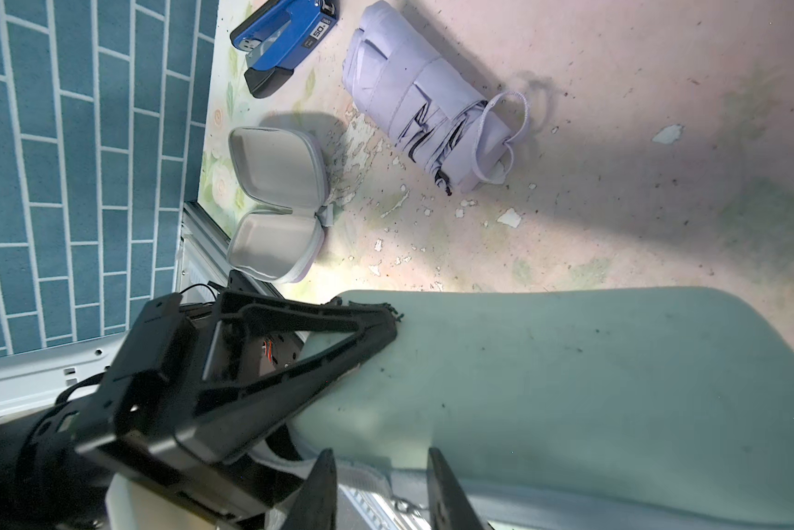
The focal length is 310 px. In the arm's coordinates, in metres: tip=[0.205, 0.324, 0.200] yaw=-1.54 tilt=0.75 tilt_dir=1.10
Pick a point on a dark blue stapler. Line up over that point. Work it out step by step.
Dark blue stapler: pixel (287, 26)
Going straight down, the gripper lands at: (389, 449)
Offset right in the image ≈ -0.244 m
Offset up in the image ≈ 0.271 m
Image right, in the arm's axes = (cos(yaw), sin(yaw)) = (cos(-1.54), sin(-1.54)) = (0.031, -1.000)
Image up, in the arm's axes = (-sin(yaw), cos(yaw)) = (1.000, 0.031)
Move = offset right × image right + offset up × image up = -0.244 × (0.031, -1.000) + 0.271 × (1.000, 0.031) = (0.263, 0.252) m
Goal = tip + move = (0.205, 0.324) + (0.263, 0.252) = (0.468, 0.576) m
Length of the move = √(0.263² + 0.252²) = 0.364 m
Lined up already (within 0.02 m)? 0.364 ≥ 0.02, so no
